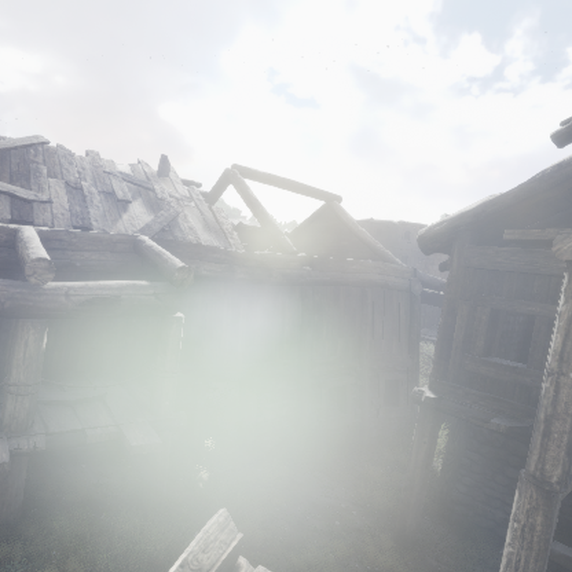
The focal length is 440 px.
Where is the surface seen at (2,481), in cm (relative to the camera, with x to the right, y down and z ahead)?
(-416, 286, 628)

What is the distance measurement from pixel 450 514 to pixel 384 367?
15.7 feet

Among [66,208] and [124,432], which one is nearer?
[124,432]

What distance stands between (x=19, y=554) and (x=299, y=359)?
25.4 ft

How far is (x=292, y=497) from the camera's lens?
9.75 m

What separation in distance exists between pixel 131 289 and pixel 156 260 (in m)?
1.14

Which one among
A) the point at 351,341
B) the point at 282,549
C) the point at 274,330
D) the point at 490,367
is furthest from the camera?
the point at 351,341

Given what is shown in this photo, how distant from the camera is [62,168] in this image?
11.1 m

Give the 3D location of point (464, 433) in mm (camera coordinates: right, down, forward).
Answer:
(4071, 3405, 10551)

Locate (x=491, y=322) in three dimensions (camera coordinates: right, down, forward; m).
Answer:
(3.73, 0.66, 8.34)

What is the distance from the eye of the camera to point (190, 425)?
1047cm

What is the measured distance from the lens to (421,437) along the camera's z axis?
8887 millimetres

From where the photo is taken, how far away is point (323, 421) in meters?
12.9

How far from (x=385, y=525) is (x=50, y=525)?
21.3 feet

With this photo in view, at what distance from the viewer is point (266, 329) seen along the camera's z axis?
11.7 m

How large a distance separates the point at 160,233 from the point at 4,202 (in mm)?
3398

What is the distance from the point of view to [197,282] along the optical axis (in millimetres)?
10412

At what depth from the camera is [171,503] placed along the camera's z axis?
8138 mm

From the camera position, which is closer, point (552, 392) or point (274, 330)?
point (552, 392)

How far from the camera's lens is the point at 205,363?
10.6 meters

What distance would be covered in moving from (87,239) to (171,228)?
8.42 ft

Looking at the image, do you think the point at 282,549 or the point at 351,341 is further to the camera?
the point at 351,341

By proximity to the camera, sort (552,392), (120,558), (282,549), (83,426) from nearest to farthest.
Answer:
(552,392)
(120,558)
(83,426)
(282,549)
